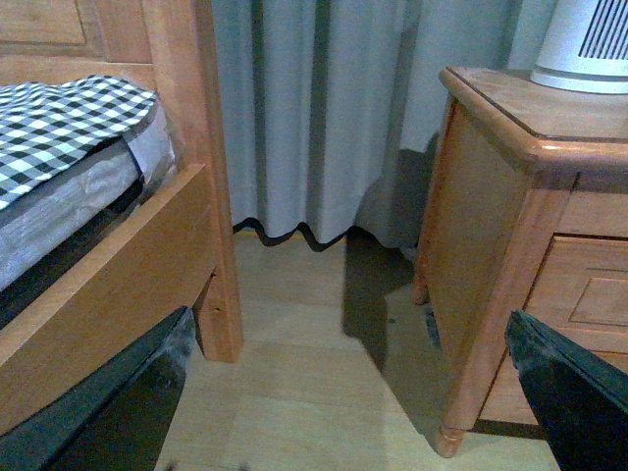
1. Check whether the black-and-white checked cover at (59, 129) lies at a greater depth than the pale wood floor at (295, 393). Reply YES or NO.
NO
